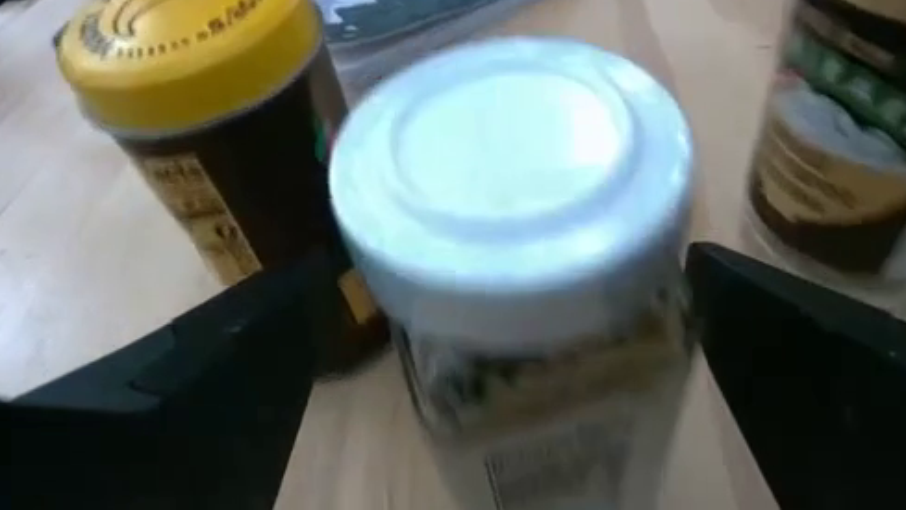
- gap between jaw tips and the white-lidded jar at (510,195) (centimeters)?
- 3.9 cm
